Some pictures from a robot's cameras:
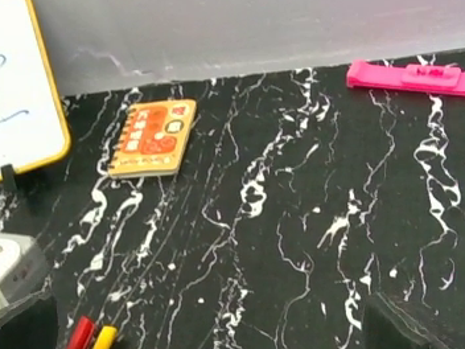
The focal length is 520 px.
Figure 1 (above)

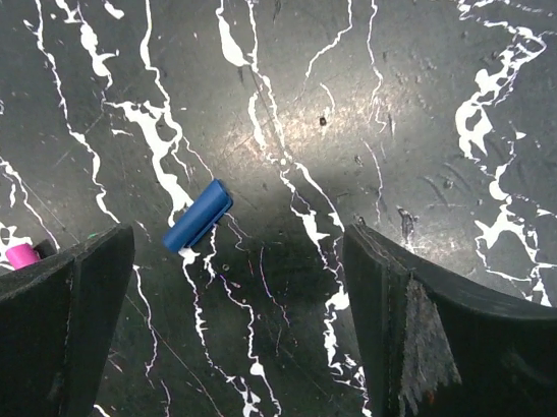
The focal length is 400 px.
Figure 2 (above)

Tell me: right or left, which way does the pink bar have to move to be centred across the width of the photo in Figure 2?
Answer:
Right
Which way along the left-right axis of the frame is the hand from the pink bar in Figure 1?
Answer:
Left
